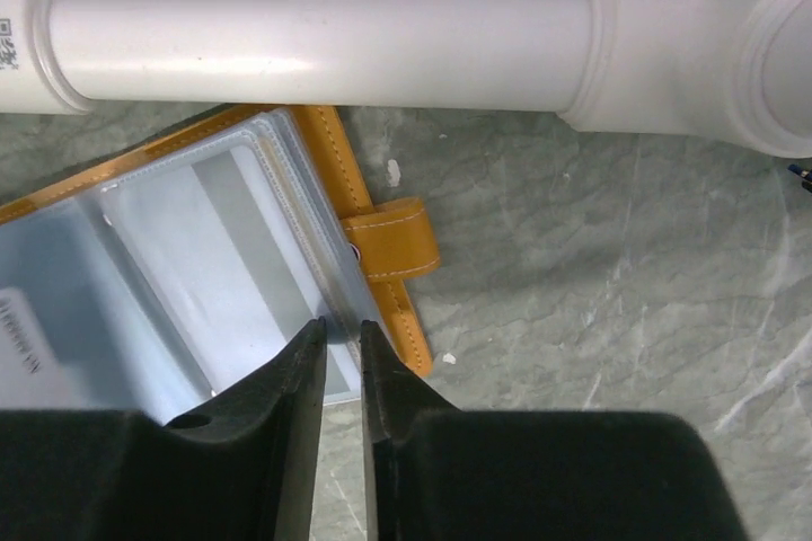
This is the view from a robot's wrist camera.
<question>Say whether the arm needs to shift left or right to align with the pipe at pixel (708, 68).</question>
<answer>The answer is right.</answer>
